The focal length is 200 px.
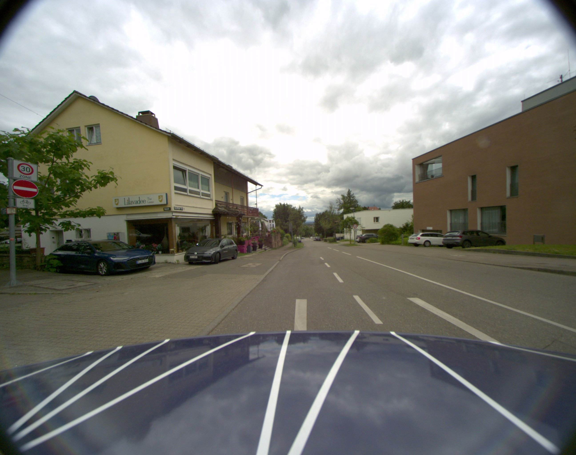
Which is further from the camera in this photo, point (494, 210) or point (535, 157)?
point (494, 210)

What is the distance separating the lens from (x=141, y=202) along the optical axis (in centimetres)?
1123

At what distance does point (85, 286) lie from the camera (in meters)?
6.97

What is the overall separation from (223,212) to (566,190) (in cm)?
2417

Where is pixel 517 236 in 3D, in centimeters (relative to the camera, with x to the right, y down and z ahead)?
(1877, 55, 1665)

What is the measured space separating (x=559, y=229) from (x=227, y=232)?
25969 mm

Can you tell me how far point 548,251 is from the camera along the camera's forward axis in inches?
403

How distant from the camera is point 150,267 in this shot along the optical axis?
29.9ft

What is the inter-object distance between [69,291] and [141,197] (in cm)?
634

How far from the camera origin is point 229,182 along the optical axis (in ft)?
68.8

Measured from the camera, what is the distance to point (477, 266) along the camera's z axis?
31.7 feet

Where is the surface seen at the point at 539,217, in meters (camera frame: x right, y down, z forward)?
(18.89, -0.89, 15.29)

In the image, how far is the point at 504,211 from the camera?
1966 centimetres

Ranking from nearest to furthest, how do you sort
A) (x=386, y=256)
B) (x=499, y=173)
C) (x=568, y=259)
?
(x=568, y=259) < (x=386, y=256) < (x=499, y=173)

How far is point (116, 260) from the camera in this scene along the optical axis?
809cm

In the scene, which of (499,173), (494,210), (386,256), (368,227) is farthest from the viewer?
(368,227)

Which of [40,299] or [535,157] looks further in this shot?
[535,157]

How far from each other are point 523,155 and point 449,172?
245 inches

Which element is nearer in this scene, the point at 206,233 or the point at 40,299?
the point at 40,299

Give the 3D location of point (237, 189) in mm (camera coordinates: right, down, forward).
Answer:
(-5817, -4602, 22911)

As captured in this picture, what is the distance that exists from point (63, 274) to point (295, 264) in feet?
34.8

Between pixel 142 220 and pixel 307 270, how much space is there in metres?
9.71

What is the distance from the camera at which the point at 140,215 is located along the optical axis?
11560 mm
